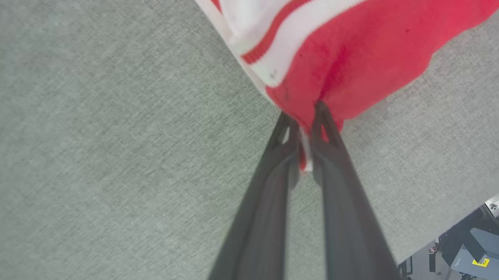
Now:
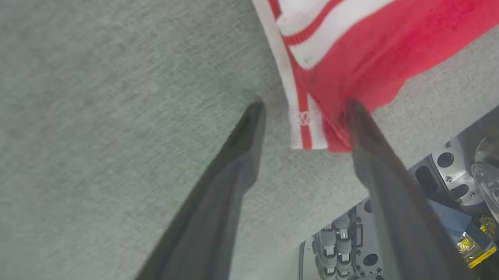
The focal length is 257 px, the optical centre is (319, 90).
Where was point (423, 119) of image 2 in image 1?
[458, 197]
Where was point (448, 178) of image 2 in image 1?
[493, 206]
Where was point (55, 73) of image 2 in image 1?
[208, 198]
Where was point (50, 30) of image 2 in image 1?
[207, 175]
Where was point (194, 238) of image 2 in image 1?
on the gripper
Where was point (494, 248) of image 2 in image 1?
out of view
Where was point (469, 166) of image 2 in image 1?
out of view
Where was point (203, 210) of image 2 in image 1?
on the gripper
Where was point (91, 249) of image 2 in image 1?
out of view
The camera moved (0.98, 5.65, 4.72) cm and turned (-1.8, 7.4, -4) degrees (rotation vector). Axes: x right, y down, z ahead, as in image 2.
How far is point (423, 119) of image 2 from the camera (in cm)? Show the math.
Match in image 1: (458, 197)
Lens distortion: small
Corrected for the turn = (458, 197) rotated by (1.8, -7.4, 4) degrees = (409, 190)
Shift in y = 190 - 119 = 71 px
Pixels from centre = 190 - 90 = 100 px
Depth = (focal length · move down - pixels from centre · move ahead) / shift = (257 · 5.65 - 100 · 4.72) / 71 = (1452.05 - 472) / 71 = 980.05 / 71 = 13.8 cm
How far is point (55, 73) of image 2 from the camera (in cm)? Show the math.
Match in image 1: (208, 198)
Lens distortion: too large to triangulate
Estimated depth ≈ 8.5 cm
